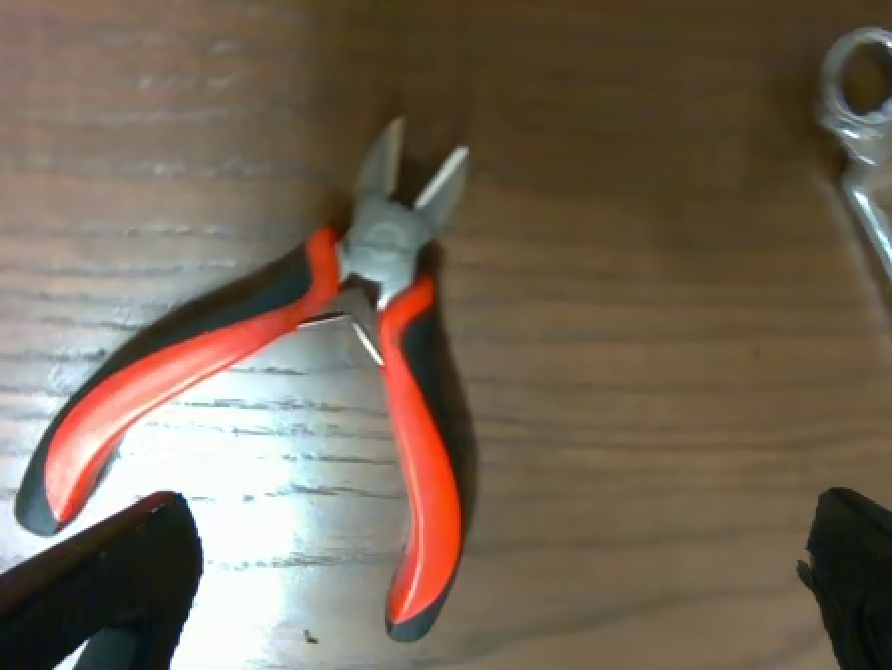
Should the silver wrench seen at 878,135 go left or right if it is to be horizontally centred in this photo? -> Left.
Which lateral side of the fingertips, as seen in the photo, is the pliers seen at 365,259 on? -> Left.
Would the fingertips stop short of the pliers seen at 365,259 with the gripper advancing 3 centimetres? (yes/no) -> Yes.
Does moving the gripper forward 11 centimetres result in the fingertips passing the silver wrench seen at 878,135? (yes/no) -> Yes.
